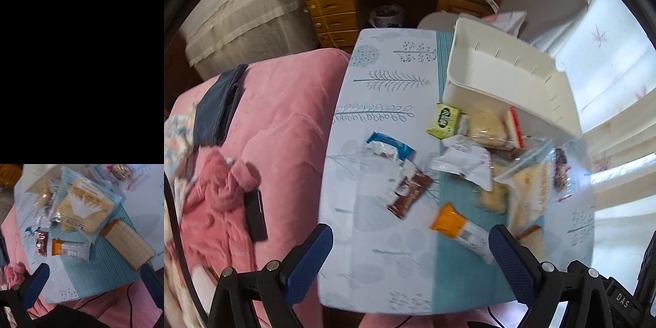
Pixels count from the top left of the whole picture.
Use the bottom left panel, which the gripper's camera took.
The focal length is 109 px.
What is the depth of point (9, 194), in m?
1.059
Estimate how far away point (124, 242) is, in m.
0.231
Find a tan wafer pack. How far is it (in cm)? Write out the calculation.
Location: (128, 243)
Edges: (118, 252), (137, 234)
Apparent size = √((137 − 118)² + (252 − 234)²) = 26 px
Actual size ≈ 5.7 cm
Distance = focal length × actual size / apparent size = 109 × 5.7 / 26 = 23.9 cm
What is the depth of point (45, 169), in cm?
35.7
